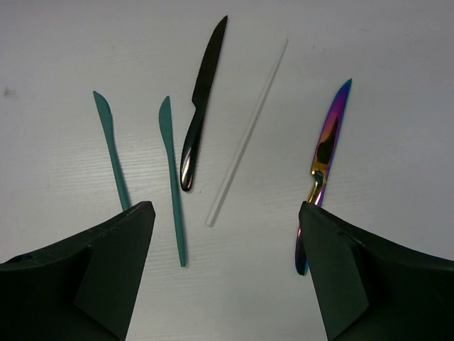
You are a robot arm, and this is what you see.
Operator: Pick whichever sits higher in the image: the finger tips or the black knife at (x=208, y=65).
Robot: the black knife at (x=208, y=65)
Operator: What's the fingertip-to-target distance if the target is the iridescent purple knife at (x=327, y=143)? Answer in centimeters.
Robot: 18.5 cm
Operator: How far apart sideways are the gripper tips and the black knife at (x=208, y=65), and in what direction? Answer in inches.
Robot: 0.8 in left
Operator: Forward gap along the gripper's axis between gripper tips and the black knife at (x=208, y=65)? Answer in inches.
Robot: 8.6 in
